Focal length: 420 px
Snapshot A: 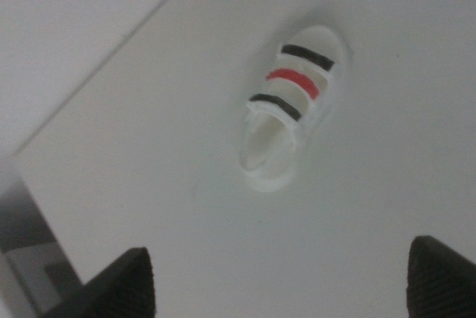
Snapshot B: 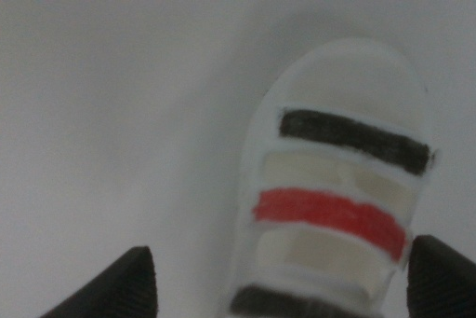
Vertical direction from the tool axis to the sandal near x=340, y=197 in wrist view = up
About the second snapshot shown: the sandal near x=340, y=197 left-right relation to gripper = right
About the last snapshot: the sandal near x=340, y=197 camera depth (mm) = 95
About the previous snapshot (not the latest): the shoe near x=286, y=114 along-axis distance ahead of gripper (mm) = 174
